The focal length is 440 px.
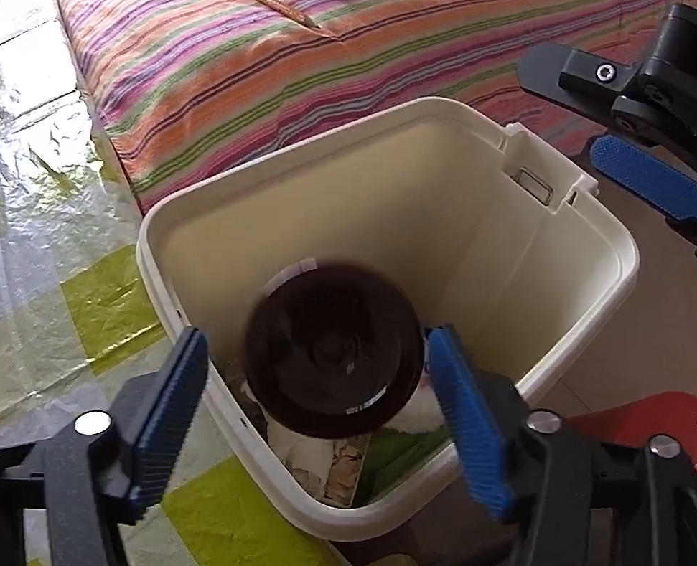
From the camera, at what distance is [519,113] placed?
57.6 cm

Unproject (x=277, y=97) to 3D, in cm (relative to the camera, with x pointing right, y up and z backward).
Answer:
(-5.4, 14.3, -32.0)

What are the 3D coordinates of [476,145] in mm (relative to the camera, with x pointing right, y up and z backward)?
(83, 86, -266)

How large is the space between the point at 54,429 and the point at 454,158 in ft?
0.893

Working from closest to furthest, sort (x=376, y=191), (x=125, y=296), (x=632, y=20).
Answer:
(x=125, y=296), (x=376, y=191), (x=632, y=20)

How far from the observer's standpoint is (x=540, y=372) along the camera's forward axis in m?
0.160

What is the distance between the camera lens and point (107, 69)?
0.326 meters

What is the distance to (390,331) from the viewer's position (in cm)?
13.5

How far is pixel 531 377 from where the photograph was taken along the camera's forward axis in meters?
0.160

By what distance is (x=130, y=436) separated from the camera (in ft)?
0.237

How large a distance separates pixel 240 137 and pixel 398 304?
23.4 cm

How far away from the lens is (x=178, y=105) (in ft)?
0.948

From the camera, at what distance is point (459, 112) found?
0.862 feet

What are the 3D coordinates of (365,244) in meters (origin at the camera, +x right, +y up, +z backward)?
(0.011, 0.026, -0.295)

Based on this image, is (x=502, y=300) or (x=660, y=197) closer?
(x=660, y=197)

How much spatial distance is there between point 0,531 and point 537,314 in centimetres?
29.8

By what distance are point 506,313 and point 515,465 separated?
25.0 centimetres

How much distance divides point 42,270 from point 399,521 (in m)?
0.194

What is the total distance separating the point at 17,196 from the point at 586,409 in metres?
0.789

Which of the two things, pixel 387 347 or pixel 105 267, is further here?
pixel 105 267

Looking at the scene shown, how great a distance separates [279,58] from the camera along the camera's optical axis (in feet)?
1.025

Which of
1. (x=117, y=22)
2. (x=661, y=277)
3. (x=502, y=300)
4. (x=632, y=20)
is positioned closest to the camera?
(x=502, y=300)

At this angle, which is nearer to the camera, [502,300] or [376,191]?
[376,191]
